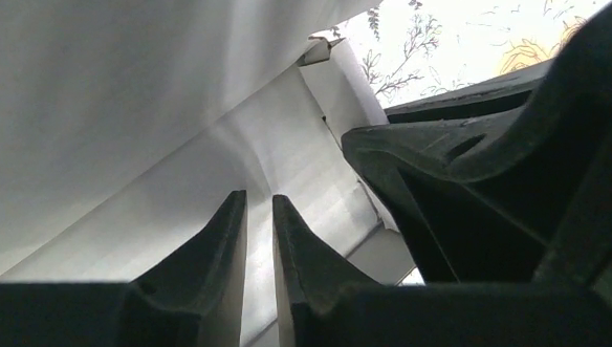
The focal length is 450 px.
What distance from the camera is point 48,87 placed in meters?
0.122

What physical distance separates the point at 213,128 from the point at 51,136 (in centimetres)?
4.9

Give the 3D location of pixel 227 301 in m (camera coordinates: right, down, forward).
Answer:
(-0.016, 0.025, 0.089)

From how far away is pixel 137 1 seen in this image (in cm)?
13.0

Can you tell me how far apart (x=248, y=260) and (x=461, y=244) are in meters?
0.076

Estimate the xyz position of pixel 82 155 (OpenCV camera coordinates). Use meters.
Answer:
(-0.067, -0.005, 0.130)

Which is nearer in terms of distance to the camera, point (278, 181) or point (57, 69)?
point (57, 69)

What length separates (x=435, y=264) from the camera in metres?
0.127

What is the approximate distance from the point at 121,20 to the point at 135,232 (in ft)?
0.217

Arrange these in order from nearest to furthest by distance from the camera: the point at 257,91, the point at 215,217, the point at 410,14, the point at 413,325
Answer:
the point at 413,325
the point at 215,217
the point at 257,91
the point at 410,14

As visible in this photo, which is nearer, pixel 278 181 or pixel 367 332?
pixel 367 332

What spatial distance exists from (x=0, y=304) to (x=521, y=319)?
0.038 metres

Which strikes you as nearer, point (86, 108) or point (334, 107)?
point (86, 108)

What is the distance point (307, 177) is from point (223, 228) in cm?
5.9

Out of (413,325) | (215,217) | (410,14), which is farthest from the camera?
(410,14)

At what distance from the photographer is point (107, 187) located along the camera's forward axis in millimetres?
135

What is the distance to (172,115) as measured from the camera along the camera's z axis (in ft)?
0.465

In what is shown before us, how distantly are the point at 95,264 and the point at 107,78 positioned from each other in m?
0.058

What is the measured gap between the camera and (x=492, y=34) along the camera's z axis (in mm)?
200

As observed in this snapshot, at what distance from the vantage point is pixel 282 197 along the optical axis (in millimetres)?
142

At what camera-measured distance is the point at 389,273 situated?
17.3cm

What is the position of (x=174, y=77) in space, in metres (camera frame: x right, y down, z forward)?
(-0.042, -0.031, 0.140)

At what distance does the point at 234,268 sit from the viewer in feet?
0.342
